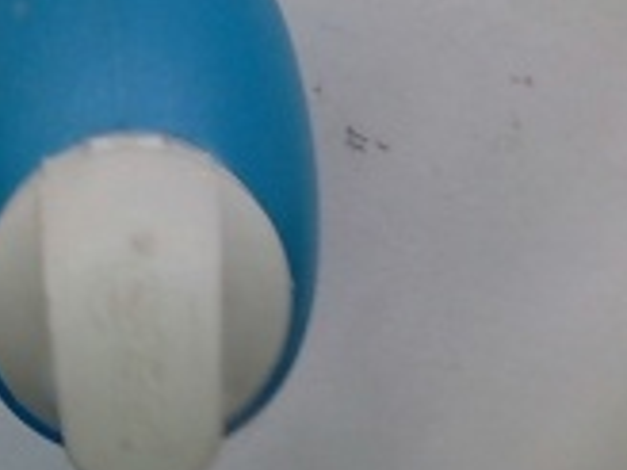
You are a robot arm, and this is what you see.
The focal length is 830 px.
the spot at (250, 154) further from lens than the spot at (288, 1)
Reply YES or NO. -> NO.
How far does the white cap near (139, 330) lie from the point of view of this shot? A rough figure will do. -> 3 inches.
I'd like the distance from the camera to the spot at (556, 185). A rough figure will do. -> 12 inches.
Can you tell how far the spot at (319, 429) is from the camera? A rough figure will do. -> 12 inches.
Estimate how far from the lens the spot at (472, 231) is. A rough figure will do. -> 12 inches.
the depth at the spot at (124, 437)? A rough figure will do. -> 4 inches.
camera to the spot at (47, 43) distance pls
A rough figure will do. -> 4 inches.
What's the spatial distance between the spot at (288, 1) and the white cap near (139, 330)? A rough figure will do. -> 8 inches.
